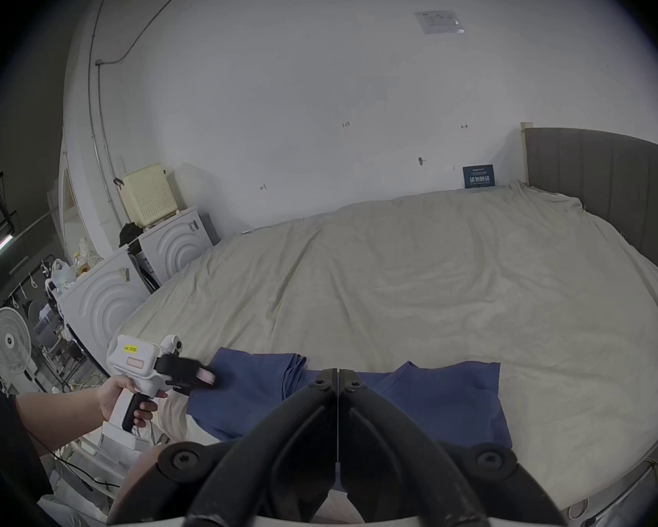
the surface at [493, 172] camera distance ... 890 mm.
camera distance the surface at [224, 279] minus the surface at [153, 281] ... -387 mm.
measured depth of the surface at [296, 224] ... 1171 mm.
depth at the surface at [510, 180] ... 867 mm.
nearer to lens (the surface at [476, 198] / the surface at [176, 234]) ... The surface at [476, 198].
